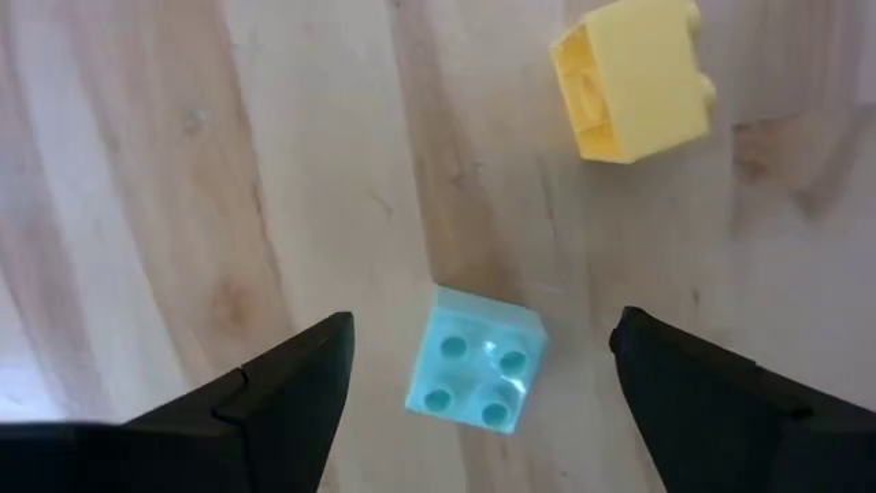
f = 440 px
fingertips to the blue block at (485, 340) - 8 millimeters.
